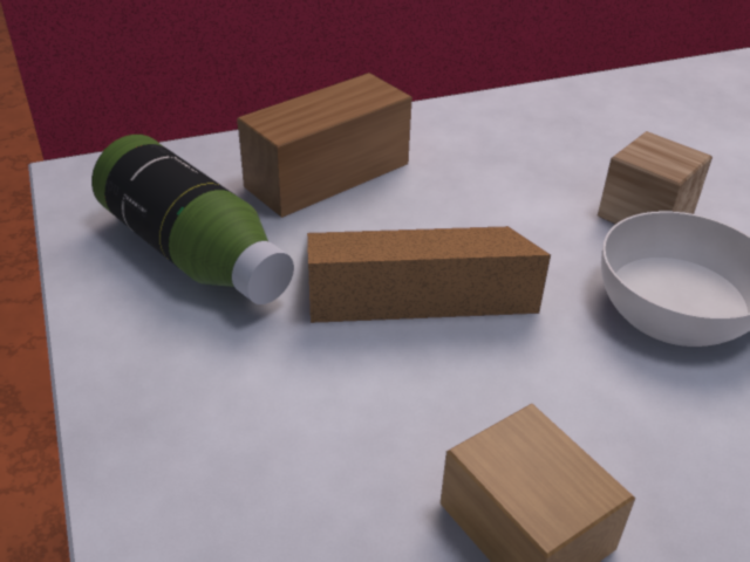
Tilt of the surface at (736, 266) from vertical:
24°
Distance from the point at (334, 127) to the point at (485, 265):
5.5 inches
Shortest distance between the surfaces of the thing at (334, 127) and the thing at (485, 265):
0.8 inches
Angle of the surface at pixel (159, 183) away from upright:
67°
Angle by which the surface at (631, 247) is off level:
64°
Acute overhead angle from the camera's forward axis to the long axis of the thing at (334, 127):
50°
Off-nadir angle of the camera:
50°
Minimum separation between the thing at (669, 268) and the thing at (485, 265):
1.2 inches
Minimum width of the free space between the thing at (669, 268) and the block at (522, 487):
3.9 inches
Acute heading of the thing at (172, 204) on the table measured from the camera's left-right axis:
46°
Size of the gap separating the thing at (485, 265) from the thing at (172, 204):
0.3 inches
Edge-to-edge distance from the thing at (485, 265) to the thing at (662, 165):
2.3 inches
